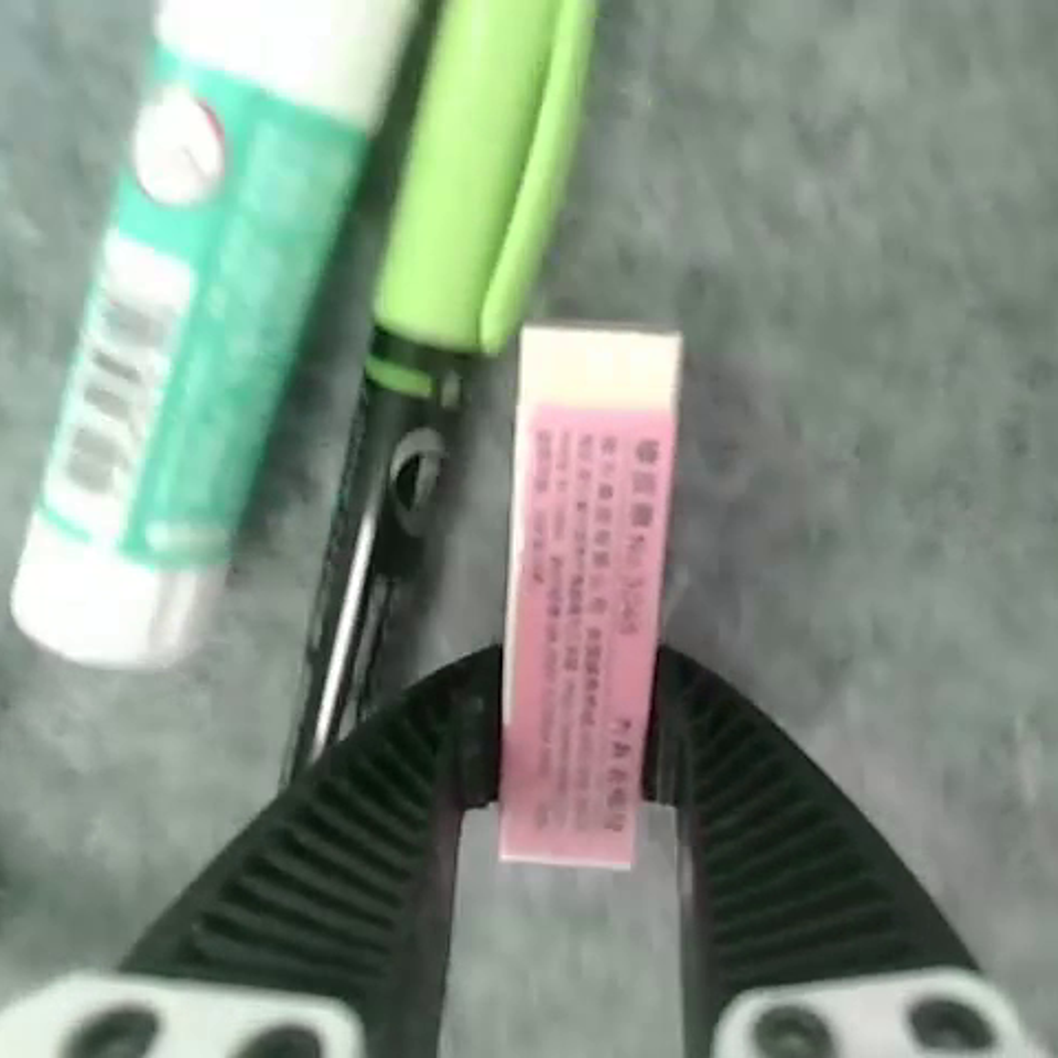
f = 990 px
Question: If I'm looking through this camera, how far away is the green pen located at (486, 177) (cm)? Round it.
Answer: 10

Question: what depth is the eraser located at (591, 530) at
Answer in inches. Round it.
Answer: 4

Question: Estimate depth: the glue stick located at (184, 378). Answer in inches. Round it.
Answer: 4

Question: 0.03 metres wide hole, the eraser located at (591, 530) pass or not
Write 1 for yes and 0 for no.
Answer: 1

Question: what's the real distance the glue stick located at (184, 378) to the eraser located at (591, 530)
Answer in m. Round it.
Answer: 0.04

